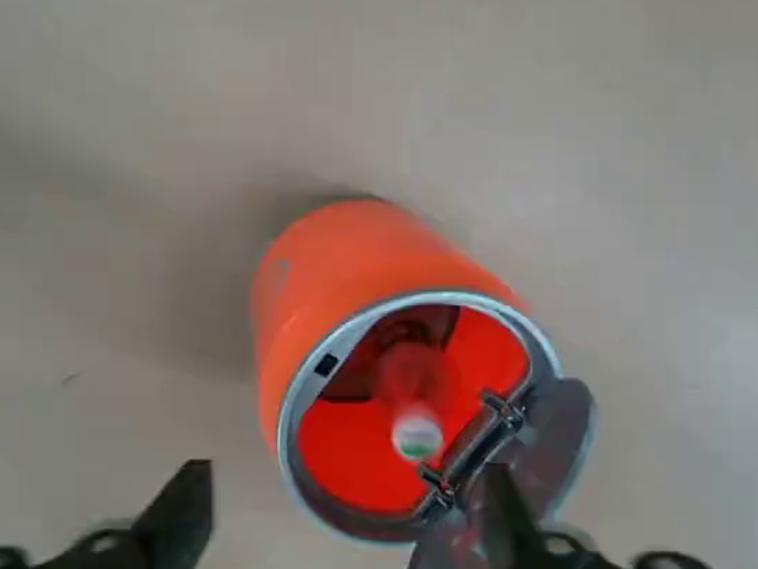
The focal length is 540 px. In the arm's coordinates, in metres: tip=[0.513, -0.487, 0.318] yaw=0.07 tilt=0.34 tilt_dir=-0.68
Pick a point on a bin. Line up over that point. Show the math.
Bin: at (349, 310)
Going straight down, the gripper lands at: (297, 302)
Gap right in the image ~ 0.023 m
Gap up in the image ~ 0.006 m
Image right, in the arm's axes = (cos(yaw), sin(yaw)) = (cos(0.07), sin(0.07)) = (0.998, 0.070)
Image up, in the arm's axes = (-sin(yaw), cos(yaw)) = (-0.070, 0.998)
Move = gap right * image right + gap up * image up = 0.023 * (0.998, 0.070) + 0.006 * (-0.070, 0.998) = (0.023, 0.008) m
New position = tip + move = (0.513, -0.487) + (0.023, 0.008) = (0.536, -0.479) m
Distance to move = sqrt(0.023**2 + 0.008**2) = 0.024 m
Lined up already (within 0.02 m)? 0.024 >= 0.02, so no
